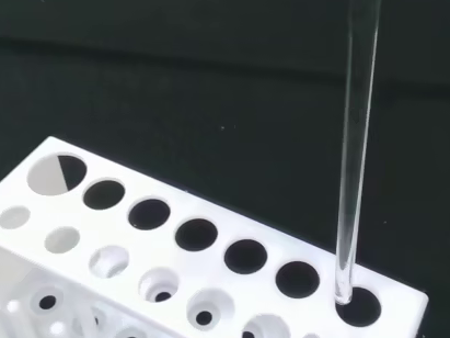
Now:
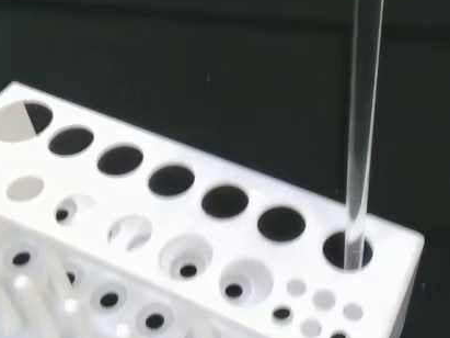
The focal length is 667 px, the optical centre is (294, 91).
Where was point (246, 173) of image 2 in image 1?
[265, 230]
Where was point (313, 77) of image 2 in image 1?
[322, 129]
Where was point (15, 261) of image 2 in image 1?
[42, 305]
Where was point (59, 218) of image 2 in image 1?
[94, 270]
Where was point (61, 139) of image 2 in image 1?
[95, 192]
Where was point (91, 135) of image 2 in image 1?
[122, 188]
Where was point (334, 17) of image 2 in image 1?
[342, 70]
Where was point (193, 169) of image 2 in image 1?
[216, 224]
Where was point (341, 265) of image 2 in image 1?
[350, 321]
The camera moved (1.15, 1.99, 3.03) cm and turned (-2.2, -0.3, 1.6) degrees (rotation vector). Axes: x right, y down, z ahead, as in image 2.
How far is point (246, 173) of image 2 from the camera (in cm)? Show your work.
Match in image 1: (265, 230)
Lens distortion: small
Corrected for the turn = (265, 230) rotated by (2.2, 0.3, -1.6) degrees = (272, 204)
Parallax in y = 204 − 173 = 31 px
Pixels from centre = 204 − 91 = 113 px
Depth = (focal length × move down − pixels from centre × move ahead) / parallax = (667 × 1.99 − 113 × 3.03) / 31 = (1327.33 − 342.39) / 31 = 984.94 / 31 = 31.8 cm
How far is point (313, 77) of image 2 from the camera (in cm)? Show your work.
Match in image 1: (322, 129)
Lens distortion: small
Corrected for the turn = (322, 129) rotated by (2.2, 0.3, -1.6) degrees = (326, 103)
Parallax in y = 103 − 77 = 26 px
Pixels from centre = 103 − 91 = 12 px
Depth = (focal length × move down − pixels from centre × move ahead) / parallax = (667 × 1.99 − 12 × 3.03) / 26 = (1327.33 − 36.36) / 26 = 1290.97 / 26 = 49.7 cm
